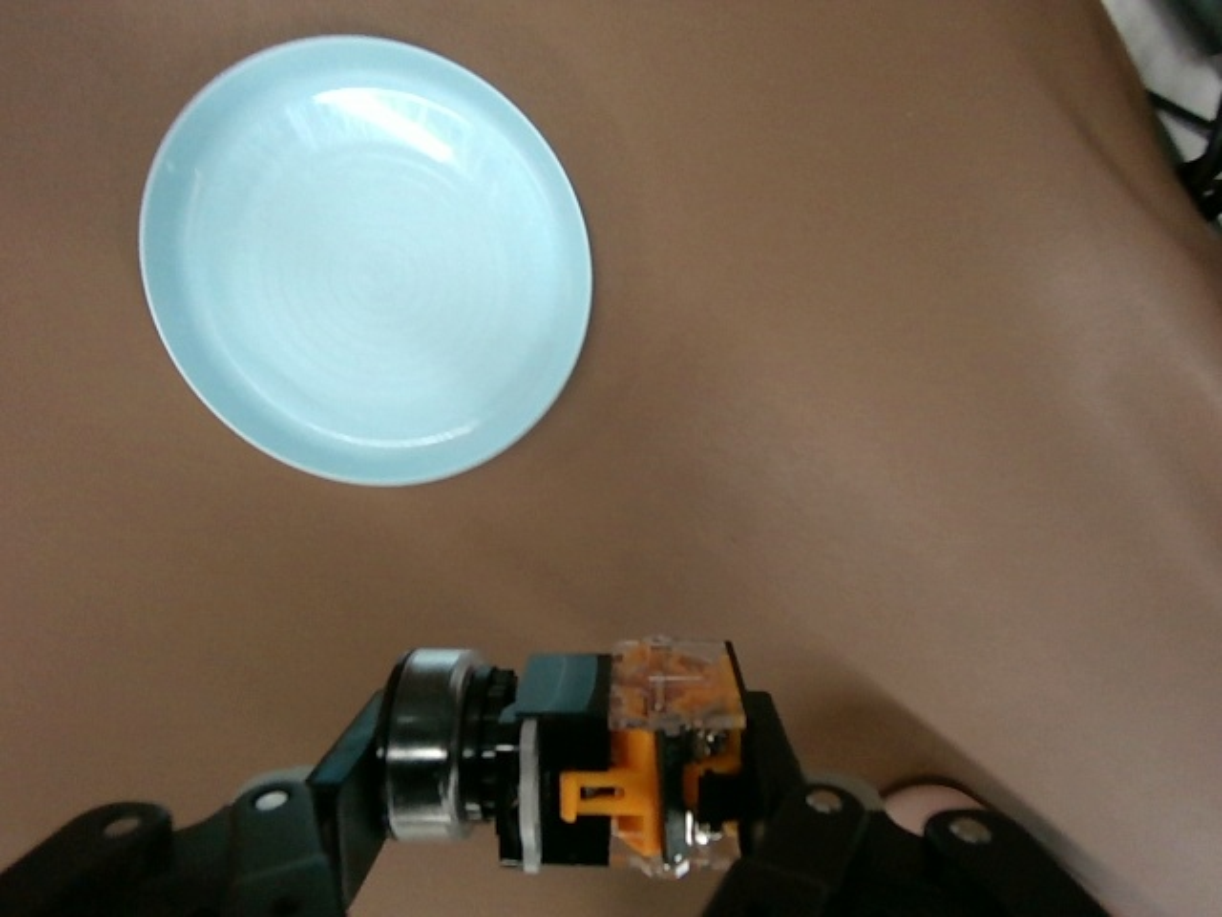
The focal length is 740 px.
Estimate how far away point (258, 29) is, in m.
0.29
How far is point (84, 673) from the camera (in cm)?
37.0
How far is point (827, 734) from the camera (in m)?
0.46
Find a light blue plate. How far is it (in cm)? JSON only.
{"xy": [367, 247], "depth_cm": 32.2}
